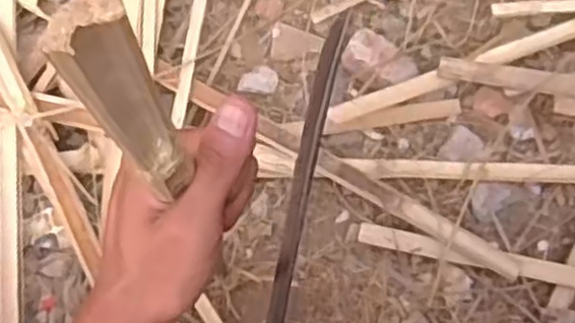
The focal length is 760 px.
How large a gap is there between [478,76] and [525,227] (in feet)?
0.648

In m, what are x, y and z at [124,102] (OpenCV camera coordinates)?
(-0.050, -0.018, 0.231)

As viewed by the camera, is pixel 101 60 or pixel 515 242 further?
pixel 515 242

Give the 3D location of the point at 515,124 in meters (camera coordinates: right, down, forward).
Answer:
(0.291, -0.047, 0.995)

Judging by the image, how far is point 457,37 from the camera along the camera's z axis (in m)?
1.046

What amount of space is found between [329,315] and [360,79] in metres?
0.302

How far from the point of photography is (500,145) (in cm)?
99.9

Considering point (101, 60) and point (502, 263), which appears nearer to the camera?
point (101, 60)

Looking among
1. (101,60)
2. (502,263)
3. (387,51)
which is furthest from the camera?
(387,51)

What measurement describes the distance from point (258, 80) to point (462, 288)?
0.375m

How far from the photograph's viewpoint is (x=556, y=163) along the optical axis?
98.3 centimetres

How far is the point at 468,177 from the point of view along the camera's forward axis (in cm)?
96.2

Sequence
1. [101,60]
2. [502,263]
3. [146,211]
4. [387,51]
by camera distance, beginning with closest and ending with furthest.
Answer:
1. [101,60]
2. [146,211]
3. [502,263]
4. [387,51]

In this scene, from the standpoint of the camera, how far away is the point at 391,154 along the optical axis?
98.9cm

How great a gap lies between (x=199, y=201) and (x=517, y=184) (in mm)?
708

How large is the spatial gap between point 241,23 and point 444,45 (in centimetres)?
27.5

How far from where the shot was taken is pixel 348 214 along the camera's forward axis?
3.217 ft

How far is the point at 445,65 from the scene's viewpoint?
949 millimetres

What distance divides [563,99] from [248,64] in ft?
1.309

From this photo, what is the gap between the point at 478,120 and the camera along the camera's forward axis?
1.004 meters

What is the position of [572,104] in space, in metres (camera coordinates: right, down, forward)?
(0.340, -0.068, 0.933)

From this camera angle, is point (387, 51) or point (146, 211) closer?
point (146, 211)

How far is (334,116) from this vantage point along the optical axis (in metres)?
0.941
